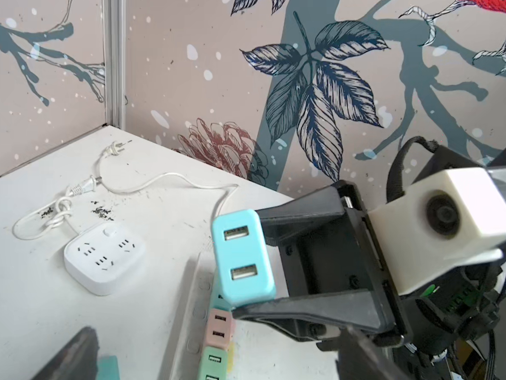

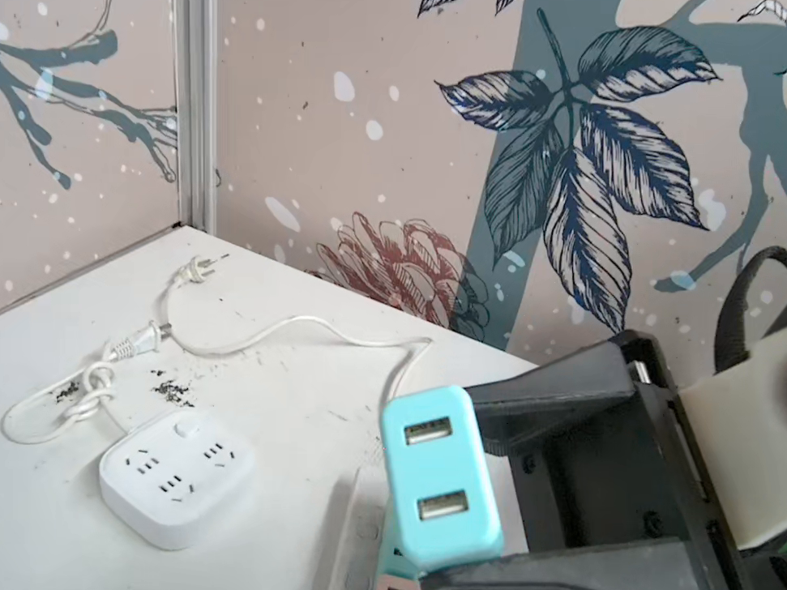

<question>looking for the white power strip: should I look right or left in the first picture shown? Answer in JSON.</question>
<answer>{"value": "left"}</answer>
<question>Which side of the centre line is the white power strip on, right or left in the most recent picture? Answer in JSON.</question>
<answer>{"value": "left"}</answer>
